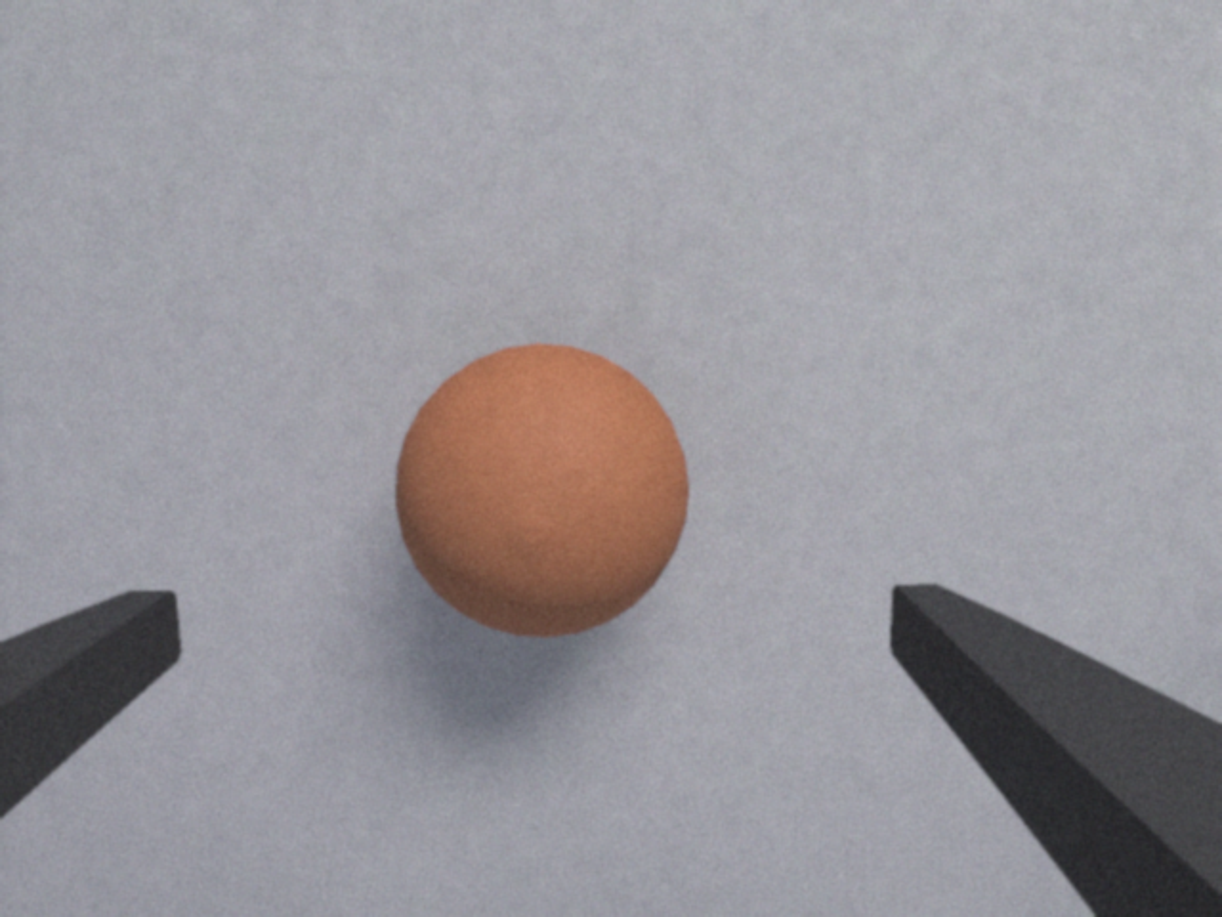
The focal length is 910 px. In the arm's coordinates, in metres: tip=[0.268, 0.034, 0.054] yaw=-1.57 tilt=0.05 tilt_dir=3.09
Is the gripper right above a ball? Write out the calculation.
Ball: pixel (541, 490)
Where the gripper would land: (551, 533)
Error right in the picture: about -0.002 m
Error up in the picture: about 0.008 m
Picture right, in the arm's axes = (cos(yaw), sin(yaw)) = (cos(-1.57), sin(-1.57)) = (0.001, -1.000)
Picture up, in the arm's axes = (-sin(yaw), cos(yaw)) = (1.000, 0.001)
Move = error right * picture right + error up * picture up = -0.002 * (0.001, -1.000) + 0.008 * (1.000, 0.001) = (0.008, 0.002) m
Goal = tip + move = (0.268, 0.034) + (0.008, 0.002) = (0.276, 0.036) m
Distance to move = sqrt(0.008^2 + 0.002^2) = 0.008 m
Lined up (within 0.02 m)? 0.008 < 0.02, so yes
